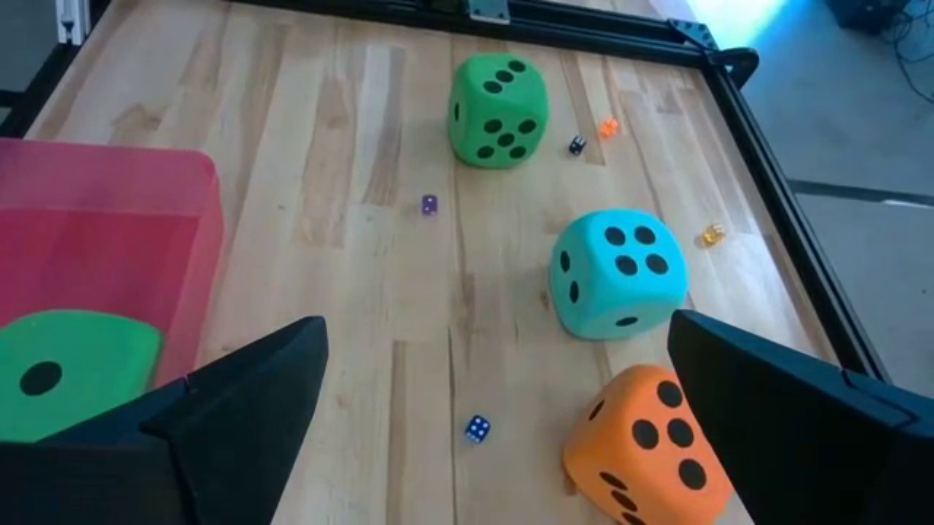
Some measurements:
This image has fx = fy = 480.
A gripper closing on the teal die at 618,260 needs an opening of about 10.4 centimeters.
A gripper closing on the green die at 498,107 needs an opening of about 9.5 centimeters.
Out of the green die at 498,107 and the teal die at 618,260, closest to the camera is the teal die.
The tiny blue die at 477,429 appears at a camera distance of 33.2 centimeters.
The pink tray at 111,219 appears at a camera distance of 37.1 centimeters.
